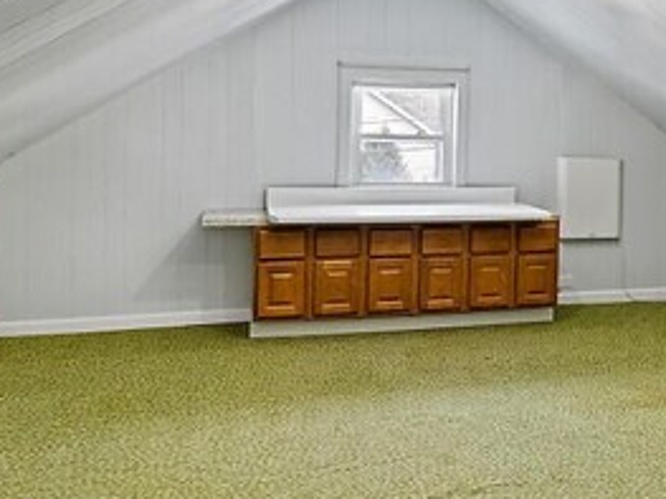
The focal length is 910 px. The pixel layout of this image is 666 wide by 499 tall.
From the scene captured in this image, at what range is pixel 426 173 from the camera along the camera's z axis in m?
6.17

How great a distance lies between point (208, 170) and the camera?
19.2ft

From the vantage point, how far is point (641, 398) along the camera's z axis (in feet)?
13.3

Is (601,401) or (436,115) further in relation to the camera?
(436,115)

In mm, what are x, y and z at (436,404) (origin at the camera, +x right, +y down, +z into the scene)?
(472, 676, 4106)

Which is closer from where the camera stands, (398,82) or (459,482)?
(459,482)

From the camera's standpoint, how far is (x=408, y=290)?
5465 mm

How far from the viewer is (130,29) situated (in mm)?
3633

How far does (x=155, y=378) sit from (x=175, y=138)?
5.57 feet

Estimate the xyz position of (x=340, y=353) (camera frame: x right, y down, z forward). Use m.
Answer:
(0.06, 0.55, 5.09)

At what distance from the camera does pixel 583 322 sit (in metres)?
5.69

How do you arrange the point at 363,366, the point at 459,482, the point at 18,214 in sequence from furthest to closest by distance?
1. the point at 18,214
2. the point at 363,366
3. the point at 459,482

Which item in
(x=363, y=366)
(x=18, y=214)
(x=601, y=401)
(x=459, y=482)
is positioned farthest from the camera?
(x=18, y=214)

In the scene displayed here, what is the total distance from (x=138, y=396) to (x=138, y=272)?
1543 mm

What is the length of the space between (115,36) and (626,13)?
8.31 ft

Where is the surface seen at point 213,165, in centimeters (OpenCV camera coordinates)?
(-72, -53, 586)

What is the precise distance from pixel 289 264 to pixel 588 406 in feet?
6.66

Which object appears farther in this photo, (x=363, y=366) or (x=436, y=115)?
(x=436, y=115)

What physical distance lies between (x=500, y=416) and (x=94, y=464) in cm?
157

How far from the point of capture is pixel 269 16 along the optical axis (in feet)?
18.7

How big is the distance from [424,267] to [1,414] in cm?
234

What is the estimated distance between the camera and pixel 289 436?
12.3 feet

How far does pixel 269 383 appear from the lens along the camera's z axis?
15.0 ft
